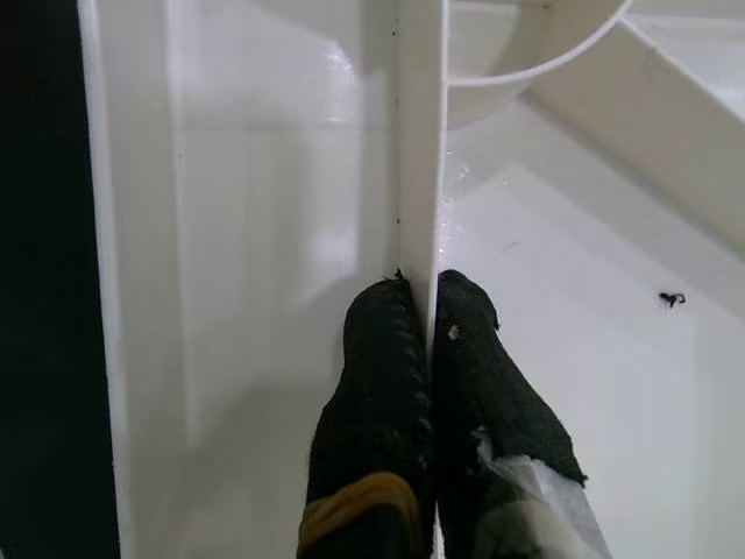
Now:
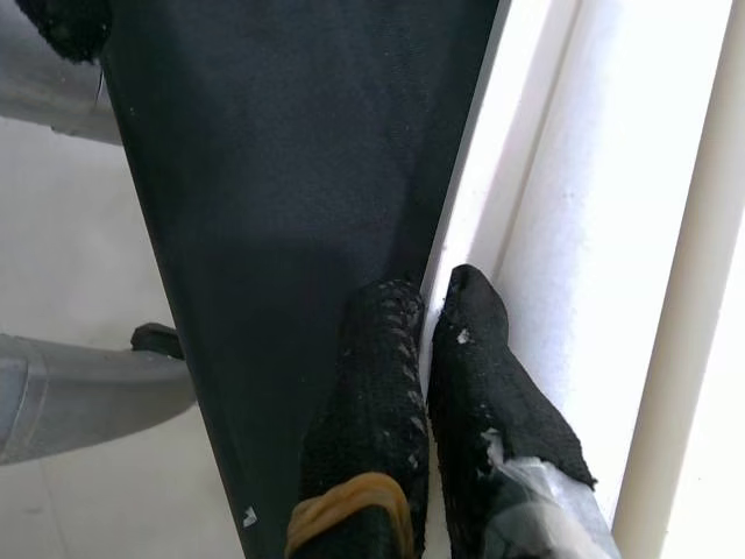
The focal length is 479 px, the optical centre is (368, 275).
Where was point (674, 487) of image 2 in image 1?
out of view
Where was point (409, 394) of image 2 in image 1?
on the gripper
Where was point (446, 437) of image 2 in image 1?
on the gripper
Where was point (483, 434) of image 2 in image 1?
on the gripper
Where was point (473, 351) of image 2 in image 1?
on the gripper
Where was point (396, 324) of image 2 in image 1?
on the gripper
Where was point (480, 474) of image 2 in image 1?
on the gripper
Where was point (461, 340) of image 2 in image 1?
on the gripper
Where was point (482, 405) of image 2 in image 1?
on the gripper
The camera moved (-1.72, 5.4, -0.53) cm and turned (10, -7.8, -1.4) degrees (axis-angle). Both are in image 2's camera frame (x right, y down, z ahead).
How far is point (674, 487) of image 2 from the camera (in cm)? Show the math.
In image 1: out of view, so can't triangulate
Estimated depth ≈ 8.6 cm
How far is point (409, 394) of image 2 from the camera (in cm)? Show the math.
In image 1: it moves with the camera, so can't triangulate
Estimated depth ≈ 6.2 cm
